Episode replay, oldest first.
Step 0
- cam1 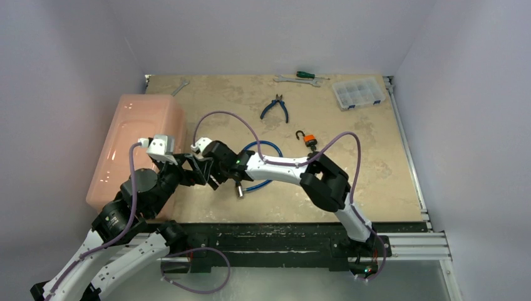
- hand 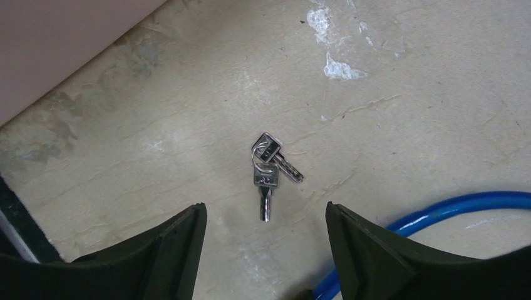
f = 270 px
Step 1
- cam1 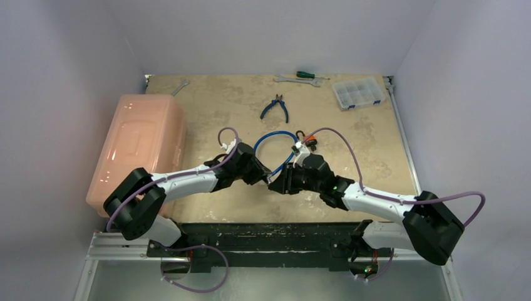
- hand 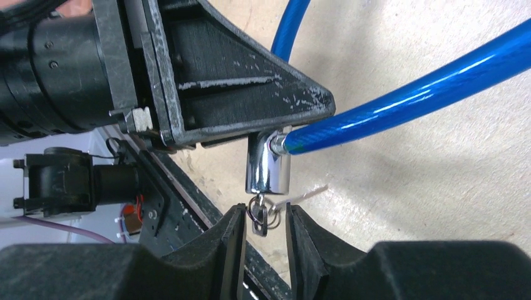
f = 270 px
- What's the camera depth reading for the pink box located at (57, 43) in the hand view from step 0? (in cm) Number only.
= 17.9
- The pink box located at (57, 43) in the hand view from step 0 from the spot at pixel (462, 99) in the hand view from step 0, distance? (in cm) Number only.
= 27.5
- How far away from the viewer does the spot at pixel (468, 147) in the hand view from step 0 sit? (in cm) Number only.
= 18.3
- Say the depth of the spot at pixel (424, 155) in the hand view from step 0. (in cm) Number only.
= 18.5
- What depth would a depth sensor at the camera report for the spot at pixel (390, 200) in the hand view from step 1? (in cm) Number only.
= 18.6
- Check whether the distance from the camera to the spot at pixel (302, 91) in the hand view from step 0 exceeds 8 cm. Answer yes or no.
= yes
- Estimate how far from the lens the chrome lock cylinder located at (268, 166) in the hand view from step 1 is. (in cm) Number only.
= 14.1
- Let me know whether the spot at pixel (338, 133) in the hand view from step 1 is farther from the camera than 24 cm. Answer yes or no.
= no
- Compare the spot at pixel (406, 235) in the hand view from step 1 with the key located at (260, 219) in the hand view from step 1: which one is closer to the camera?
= key located at (260, 219) in the hand view from step 1
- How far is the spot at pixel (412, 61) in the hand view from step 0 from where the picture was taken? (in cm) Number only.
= 18.2
